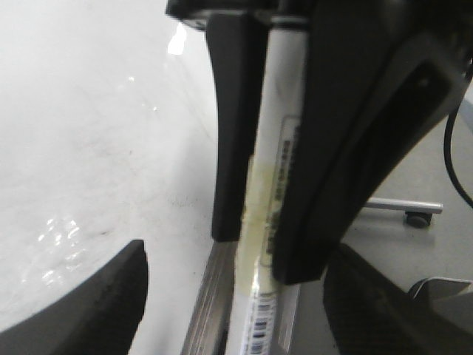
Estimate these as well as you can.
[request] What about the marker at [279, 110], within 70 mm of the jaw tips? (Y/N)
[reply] Y
